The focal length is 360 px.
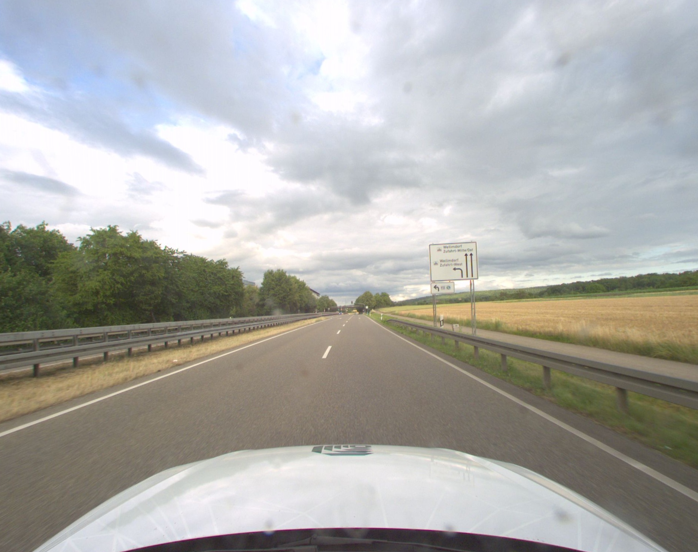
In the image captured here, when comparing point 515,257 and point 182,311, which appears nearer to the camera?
point 515,257

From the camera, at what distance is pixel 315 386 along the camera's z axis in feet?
23.3

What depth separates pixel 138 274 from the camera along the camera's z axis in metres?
31.6

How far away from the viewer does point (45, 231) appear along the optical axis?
4423 cm

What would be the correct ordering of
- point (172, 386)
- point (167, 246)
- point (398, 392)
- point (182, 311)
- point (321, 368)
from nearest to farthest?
point (398, 392)
point (172, 386)
point (321, 368)
point (167, 246)
point (182, 311)

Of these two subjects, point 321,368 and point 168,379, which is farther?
point 321,368

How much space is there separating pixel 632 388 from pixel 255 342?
14.9m

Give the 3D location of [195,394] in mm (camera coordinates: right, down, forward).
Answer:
(-2794, 2128, 6322)

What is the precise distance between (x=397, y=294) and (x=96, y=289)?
24.9 metres

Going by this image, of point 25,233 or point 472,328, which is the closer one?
point 472,328

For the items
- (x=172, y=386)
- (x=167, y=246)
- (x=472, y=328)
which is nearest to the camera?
(x=172, y=386)

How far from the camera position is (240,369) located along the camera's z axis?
9.11m

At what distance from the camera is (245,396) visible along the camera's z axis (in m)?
6.23

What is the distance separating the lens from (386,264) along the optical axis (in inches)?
794

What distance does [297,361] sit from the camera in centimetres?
1061

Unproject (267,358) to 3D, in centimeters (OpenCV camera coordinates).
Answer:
(-262, 262, 1129)

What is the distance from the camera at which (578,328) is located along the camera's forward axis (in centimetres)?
2112

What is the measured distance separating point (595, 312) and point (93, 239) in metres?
45.0

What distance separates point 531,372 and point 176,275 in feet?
118

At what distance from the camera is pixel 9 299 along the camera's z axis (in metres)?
21.4

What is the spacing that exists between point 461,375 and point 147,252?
104 feet

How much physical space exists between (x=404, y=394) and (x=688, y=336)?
16484mm

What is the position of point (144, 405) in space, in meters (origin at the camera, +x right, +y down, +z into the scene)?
(-3.35, 2.08, 5.65)
